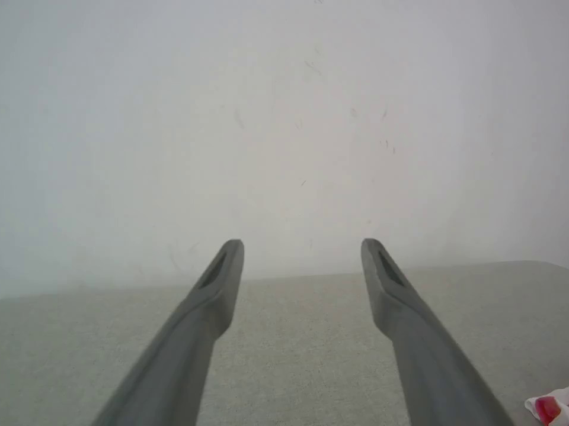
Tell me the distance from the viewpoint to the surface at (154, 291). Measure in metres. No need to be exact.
0.42 metres

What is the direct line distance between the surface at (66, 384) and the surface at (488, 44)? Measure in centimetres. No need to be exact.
79 centimetres

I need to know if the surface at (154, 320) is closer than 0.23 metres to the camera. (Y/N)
N

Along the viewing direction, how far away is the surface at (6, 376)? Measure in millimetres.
281 millimetres

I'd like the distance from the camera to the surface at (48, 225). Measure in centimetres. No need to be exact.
49 centimetres

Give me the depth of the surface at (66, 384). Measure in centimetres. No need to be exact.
27 centimetres

